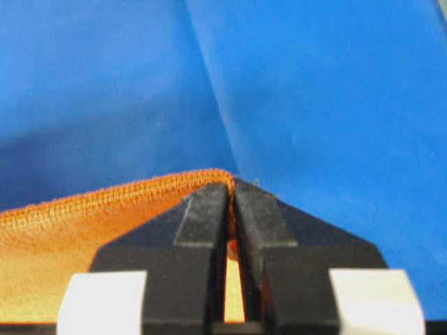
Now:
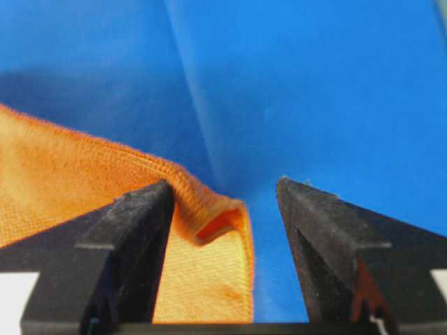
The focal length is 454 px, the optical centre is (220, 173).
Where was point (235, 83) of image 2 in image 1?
[257, 107]
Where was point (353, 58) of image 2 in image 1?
[366, 81]
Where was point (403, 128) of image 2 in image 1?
[415, 145]
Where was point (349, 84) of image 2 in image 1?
[363, 105]
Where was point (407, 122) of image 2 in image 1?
[419, 139]
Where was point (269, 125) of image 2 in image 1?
[289, 145]
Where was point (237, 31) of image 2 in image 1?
[258, 58]
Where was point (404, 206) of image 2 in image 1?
[418, 219]
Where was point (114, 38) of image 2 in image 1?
[145, 68]
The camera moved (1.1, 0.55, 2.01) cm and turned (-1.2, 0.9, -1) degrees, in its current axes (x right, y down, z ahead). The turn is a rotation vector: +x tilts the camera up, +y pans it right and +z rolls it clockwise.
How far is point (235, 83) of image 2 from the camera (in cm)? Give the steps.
In image 1: (257, 107)
Lens distortion: small
With the camera's turn undone = (257, 107) rotated by (1.2, -0.9, 1) degrees = (251, 98)
Disparity in x = 251 - 235 = 16 px
Pixels from centre = 251 - 220 = 31 px
Depth = (focal length * move right - pixels from centre * move ahead) / disparity = (454 * 1.1 - 31 * 2.01) / 16 = (499.4 - 62.31) / 16 = 437.09 / 16 = 27.3 cm
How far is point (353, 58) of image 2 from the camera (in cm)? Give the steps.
In image 1: (366, 81)
Lens distortion: small
With the camera's turn undone = (366, 81) rotated by (1.2, -0.9, 1) degrees = (360, 74)
Disparity in y = 74 - 58 = 16 px
Pixels from centre = 74 - 173 = -99 px
Depth = (focal length * move down - pixels from centre * move ahead) / disparity = (454 * 0.55 - (-99) * 2.01) / 16 = (249.7 - (-198.99)) / 16 = 448.69 / 16 = 28.0 cm
